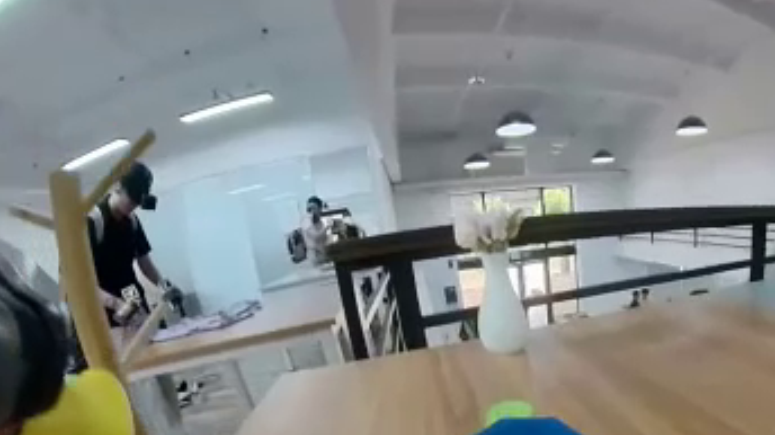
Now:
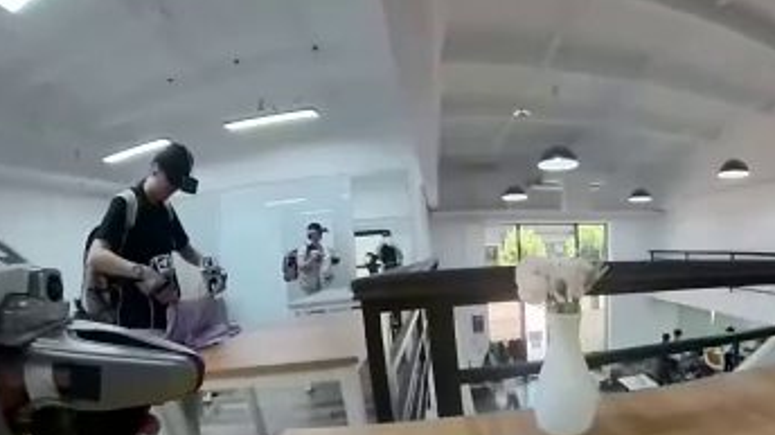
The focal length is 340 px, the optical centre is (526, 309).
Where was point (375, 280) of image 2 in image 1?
[338, 246]
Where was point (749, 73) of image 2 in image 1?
[703, 31]
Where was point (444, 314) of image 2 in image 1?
[404, 269]
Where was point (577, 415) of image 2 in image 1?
[514, 332]
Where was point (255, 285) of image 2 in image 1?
[226, 274]
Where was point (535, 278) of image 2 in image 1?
[467, 226]
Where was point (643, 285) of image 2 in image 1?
[580, 232]
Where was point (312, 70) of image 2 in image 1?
[263, 54]
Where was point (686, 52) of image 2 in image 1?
[638, 13]
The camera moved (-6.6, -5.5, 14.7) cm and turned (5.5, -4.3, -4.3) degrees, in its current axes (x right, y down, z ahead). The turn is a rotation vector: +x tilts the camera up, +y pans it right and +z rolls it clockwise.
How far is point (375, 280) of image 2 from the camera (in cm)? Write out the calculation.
In image 1: (338, 246)
Lens distortion: too large to triangulate
Depth ≈ 67.2 cm
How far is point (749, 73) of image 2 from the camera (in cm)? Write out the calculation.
In image 1: (703, 31)
Lens distortion: too large to triangulate
Depth ≈ 389.8 cm
